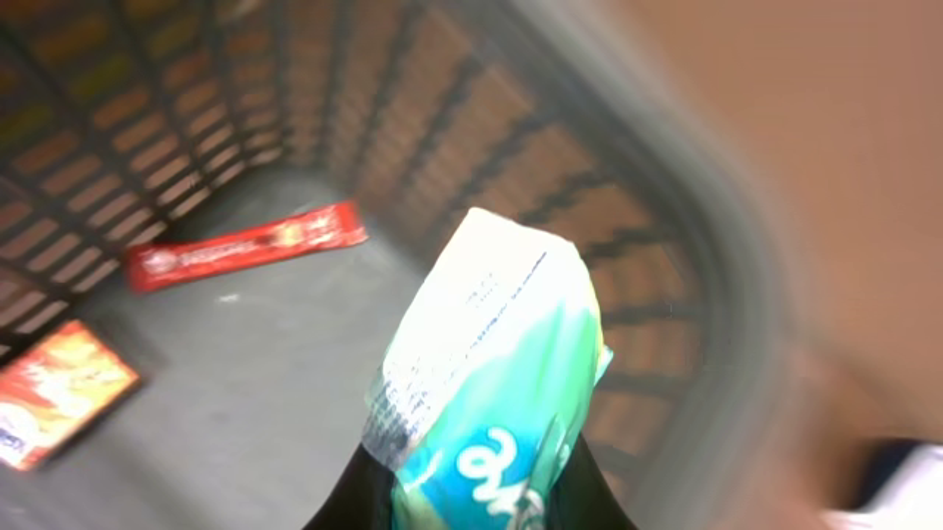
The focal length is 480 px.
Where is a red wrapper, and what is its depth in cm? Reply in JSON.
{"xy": [326, 228], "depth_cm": 36.2}
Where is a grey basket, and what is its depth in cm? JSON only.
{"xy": [433, 105], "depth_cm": 23.7}
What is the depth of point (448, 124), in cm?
24.0
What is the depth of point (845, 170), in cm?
40.5
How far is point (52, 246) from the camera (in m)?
0.25
